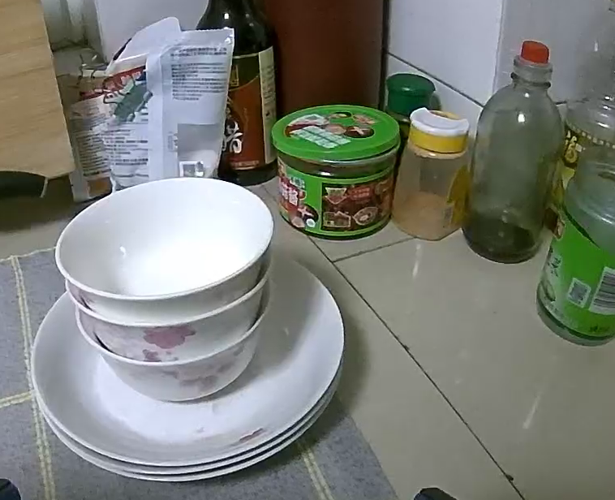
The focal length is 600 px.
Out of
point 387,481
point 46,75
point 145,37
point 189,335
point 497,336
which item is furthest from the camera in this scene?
point 145,37

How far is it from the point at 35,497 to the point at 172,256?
0.162 m

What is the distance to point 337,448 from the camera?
330 millimetres

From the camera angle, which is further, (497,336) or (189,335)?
(497,336)

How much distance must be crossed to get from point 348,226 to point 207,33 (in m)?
0.194

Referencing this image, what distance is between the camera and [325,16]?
19.96 inches

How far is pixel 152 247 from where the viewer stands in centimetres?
34.7

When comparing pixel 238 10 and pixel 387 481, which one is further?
pixel 238 10

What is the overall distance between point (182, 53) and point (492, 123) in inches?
9.79

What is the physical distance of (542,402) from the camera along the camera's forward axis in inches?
14.21

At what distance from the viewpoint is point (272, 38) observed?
508 millimetres

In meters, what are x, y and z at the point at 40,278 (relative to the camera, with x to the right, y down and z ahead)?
(-0.213, 0.018, 0.453)

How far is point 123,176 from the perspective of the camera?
0.516 metres

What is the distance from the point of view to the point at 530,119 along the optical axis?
41.6cm

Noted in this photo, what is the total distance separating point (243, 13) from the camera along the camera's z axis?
48.4cm

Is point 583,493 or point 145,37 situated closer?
point 583,493

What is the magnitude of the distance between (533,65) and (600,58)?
0.325 ft

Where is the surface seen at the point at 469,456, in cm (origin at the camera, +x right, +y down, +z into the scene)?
(9.6, 11.5, 32.8)

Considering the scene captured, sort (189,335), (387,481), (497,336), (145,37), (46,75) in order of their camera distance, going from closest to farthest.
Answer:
(189,335)
(387,481)
(497,336)
(46,75)
(145,37)

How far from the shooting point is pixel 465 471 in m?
0.319

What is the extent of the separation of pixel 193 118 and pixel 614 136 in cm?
34.7

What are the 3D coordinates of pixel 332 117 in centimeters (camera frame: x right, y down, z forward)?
(2.3, -11.3, 50.9)

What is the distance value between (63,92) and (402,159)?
30.5cm
